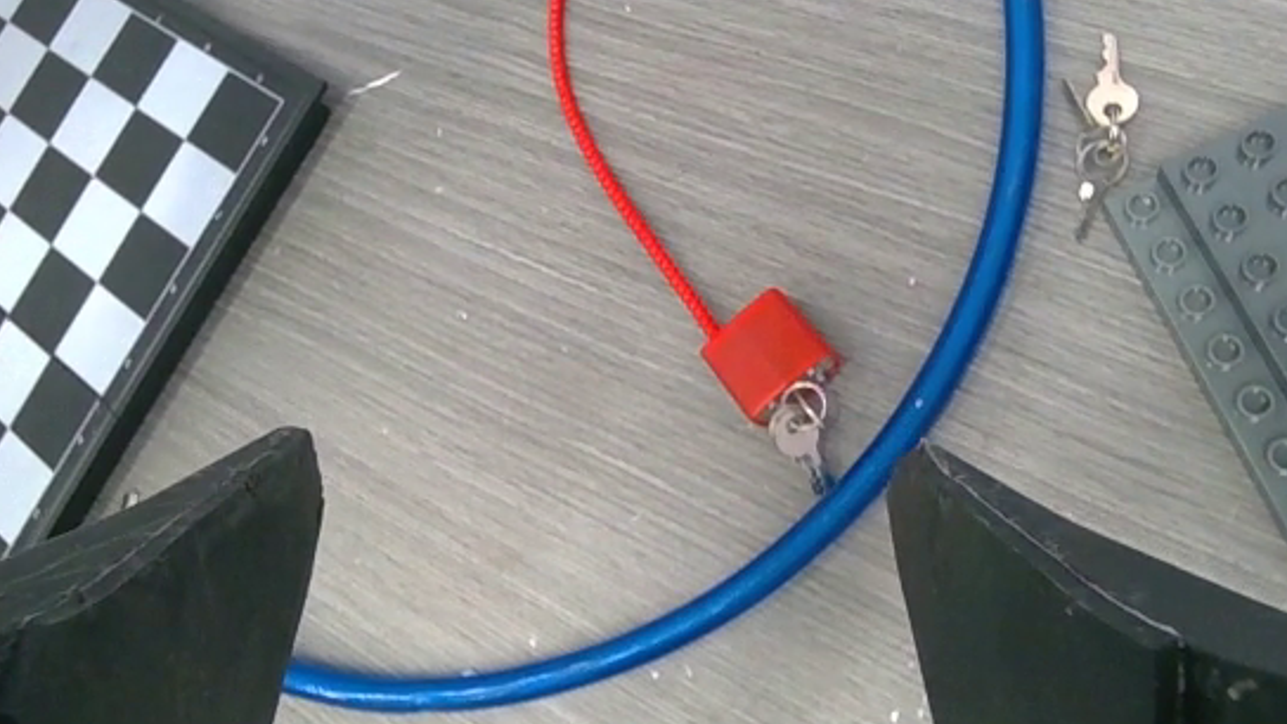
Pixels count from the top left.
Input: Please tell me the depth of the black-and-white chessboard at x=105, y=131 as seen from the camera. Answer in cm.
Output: Estimated at 44.7 centimetres.
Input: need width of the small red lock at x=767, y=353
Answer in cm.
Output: I'd say 3.3 centimetres.
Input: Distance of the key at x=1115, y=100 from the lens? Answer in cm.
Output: The depth is 31.8 centimetres.
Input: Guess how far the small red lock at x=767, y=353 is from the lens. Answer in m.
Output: That's 0.323 metres.
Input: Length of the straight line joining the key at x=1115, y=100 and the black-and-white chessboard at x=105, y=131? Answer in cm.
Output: That's roughly 40.3 centimetres.
